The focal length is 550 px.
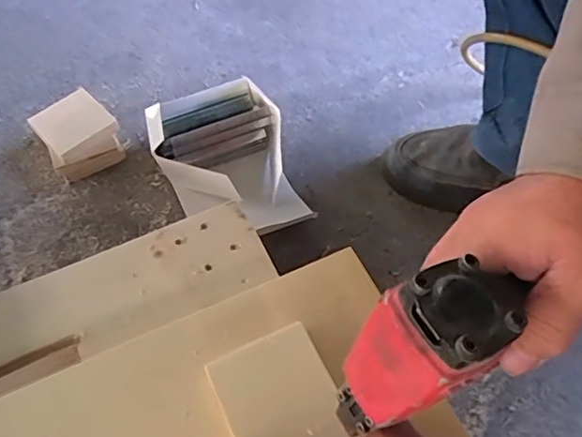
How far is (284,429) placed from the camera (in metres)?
0.350

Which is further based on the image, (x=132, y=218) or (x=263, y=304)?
(x=132, y=218)

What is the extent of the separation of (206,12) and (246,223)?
0.449 m

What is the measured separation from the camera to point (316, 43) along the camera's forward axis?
76.0cm

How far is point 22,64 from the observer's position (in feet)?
2.379

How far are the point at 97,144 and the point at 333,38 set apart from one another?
0.359m

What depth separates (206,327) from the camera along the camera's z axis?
1.325 ft

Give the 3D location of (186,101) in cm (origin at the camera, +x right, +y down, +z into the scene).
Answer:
(-11.7, -13.1, 61.0)

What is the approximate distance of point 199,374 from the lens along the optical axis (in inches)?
15.28

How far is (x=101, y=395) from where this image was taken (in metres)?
0.375

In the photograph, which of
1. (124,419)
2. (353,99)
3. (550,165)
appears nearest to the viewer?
(550,165)

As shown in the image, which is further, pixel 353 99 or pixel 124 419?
pixel 353 99

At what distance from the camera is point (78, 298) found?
426 millimetres

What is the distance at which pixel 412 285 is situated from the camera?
23.4 cm

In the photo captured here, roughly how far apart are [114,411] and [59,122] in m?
0.359

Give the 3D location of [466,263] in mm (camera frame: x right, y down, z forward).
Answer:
(79, 20, 249)

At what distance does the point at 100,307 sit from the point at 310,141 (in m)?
0.340

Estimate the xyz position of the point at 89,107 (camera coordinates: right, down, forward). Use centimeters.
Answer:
(-23.1, -12.7, 62.1)

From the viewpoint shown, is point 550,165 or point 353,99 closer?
point 550,165

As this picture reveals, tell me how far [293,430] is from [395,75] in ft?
1.685

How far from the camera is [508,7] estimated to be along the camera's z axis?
1.641 ft

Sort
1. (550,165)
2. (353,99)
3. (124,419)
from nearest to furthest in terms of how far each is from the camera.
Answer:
(550,165), (124,419), (353,99)

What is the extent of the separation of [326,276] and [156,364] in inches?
5.59
